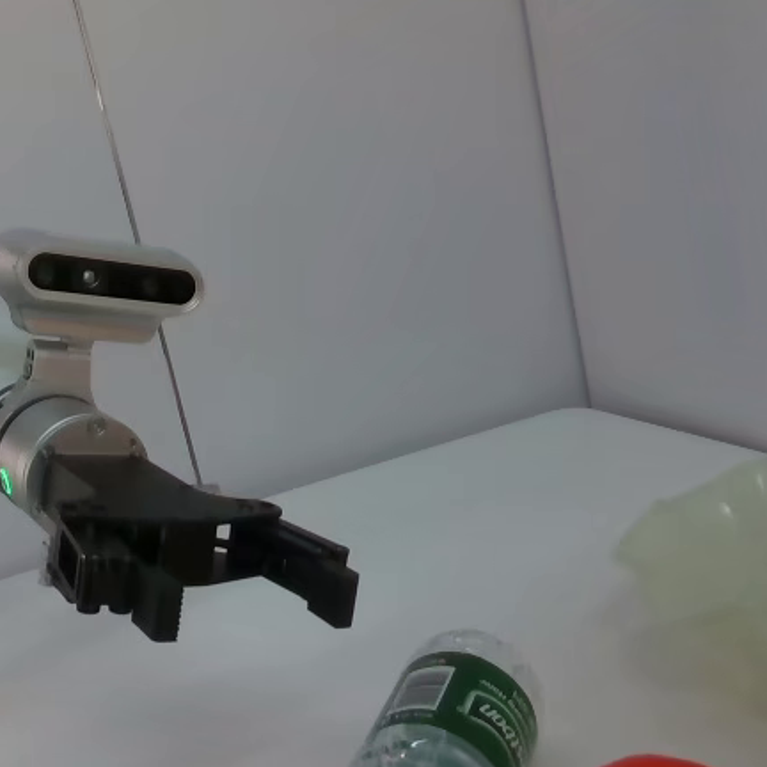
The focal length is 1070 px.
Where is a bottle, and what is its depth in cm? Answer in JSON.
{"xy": [441, 762], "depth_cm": 37.4}
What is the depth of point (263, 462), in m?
0.921
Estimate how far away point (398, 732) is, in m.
0.392
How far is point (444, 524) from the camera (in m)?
0.751
